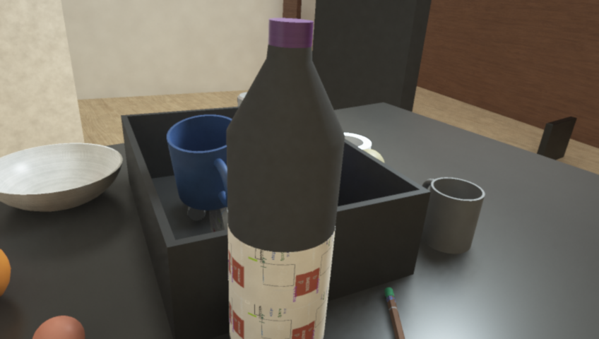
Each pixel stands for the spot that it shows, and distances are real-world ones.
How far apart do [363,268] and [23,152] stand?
0.58 metres

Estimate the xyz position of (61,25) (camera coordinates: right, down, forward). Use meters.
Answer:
(-1.267, -0.766, 2.214)

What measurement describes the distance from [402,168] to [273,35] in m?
0.63

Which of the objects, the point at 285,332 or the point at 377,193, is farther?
the point at 377,193

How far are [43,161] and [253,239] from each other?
57.3cm

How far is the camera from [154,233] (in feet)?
1.46

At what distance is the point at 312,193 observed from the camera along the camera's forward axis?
0.29 m

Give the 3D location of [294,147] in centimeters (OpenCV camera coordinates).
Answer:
(-0.3, -1.4, 27.1)

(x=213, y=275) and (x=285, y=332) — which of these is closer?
(x=285, y=332)

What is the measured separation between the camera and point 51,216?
612 mm

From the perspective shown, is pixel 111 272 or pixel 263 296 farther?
pixel 111 272

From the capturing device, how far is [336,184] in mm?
306

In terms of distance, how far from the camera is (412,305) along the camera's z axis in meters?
0.48

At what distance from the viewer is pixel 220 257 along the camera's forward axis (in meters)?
0.39

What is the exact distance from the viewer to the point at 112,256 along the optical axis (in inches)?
21.07

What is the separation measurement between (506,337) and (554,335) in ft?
0.19

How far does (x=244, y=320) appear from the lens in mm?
340

